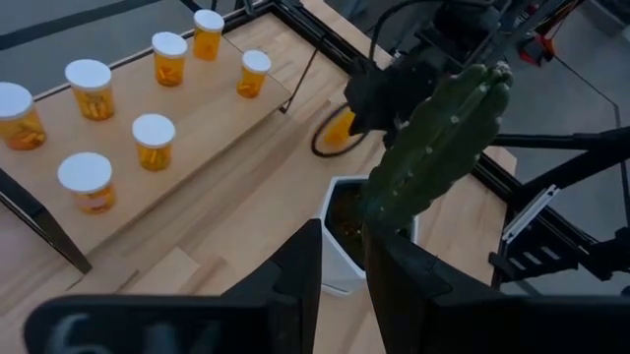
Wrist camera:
1. In this image, is the cactus less than 0.071 m from the tips of the fingers? (Y/N)
N
2. How much lateral travel brings the tool tip in line with the white cap at [84, 172]? Roughly is fine.
Left by 0.24 m
3. How far forward until the jaws are level with the white cap at [84, 172]? Roughly is fine.
Approx. 0.20 m
